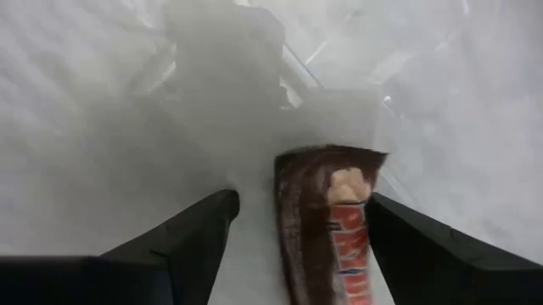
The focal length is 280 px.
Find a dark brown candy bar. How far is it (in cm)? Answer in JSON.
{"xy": [327, 237], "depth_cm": 9.4}
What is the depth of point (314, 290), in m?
0.100
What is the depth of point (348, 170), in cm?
8.9
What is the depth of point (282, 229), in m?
0.102
